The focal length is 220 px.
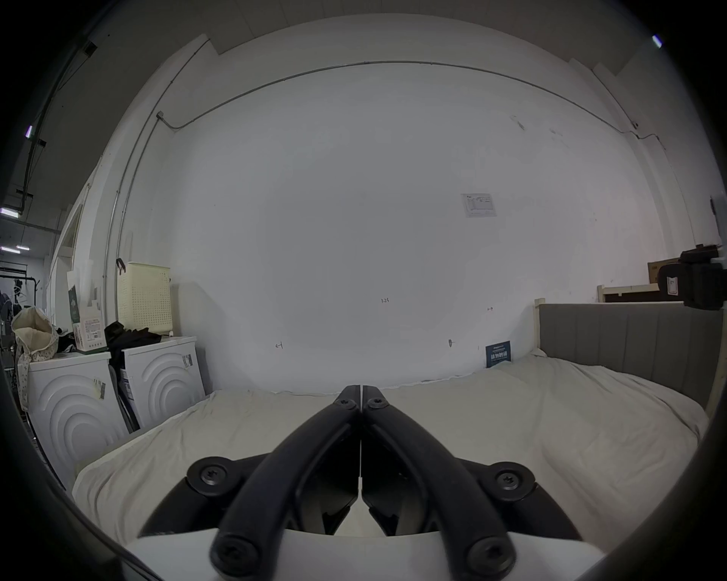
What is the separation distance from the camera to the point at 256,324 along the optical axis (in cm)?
120.9

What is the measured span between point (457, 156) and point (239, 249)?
157.5 centimetres

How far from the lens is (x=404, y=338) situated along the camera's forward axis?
1150 mm

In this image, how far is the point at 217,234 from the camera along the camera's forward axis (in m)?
1.259

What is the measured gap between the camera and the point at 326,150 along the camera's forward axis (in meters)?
1.230

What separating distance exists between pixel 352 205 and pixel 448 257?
63.0 cm

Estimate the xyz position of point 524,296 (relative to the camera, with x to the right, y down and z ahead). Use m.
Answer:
(1.005, 0.030, 1.114)

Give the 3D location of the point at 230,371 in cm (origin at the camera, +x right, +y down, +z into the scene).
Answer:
(-89.6, 53.8, 120.6)

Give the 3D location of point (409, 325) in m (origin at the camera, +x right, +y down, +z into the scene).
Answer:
(0.246, 0.188, 1.152)

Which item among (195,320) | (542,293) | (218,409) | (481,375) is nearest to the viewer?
(218,409)

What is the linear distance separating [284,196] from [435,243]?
969 millimetres

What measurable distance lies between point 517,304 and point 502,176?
2.882 feet

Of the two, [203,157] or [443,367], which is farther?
[203,157]

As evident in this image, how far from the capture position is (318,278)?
1196 mm

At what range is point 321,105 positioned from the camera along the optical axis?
1256 millimetres

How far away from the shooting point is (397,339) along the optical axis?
1151 millimetres

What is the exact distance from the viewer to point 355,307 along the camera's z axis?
117.5 centimetres

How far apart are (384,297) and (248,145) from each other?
1.566m

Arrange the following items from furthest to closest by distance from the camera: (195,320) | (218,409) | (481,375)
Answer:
(195,320) → (481,375) → (218,409)

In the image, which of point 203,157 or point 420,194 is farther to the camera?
point 203,157

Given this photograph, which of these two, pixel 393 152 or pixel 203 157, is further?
pixel 203 157

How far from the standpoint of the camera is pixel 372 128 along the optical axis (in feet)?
4.006

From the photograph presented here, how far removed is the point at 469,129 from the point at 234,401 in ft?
7.602
